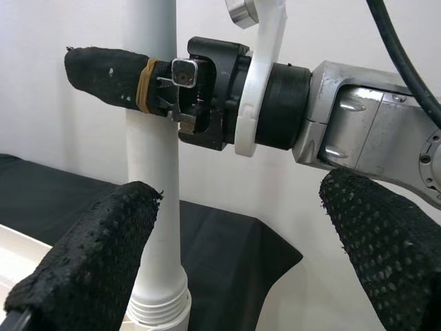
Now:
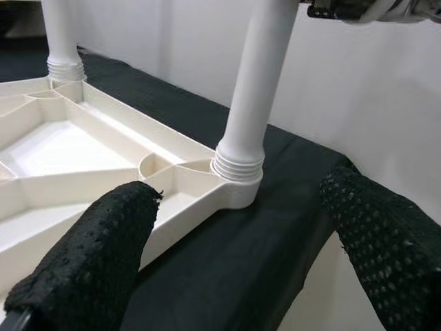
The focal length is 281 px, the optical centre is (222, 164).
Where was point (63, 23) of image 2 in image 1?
out of view
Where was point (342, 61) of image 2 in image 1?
hidden
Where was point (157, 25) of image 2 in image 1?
[44, 115]
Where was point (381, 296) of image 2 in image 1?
on the gripper
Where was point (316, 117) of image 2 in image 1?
[224, 187]
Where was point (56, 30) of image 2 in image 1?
out of view
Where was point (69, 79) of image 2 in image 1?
out of view
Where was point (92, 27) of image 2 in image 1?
out of view
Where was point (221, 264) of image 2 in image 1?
out of view
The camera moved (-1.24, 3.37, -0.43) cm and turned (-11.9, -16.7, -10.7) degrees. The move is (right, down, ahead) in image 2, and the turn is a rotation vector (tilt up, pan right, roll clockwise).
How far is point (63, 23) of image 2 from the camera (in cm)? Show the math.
Match in image 1: out of view, so can't triangulate
Estimated depth ≈ 44.2 cm
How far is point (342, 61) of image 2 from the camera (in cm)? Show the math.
Match in image 1: hidden, so can't triangulate
Estimated depth ≈ 44.3 cm
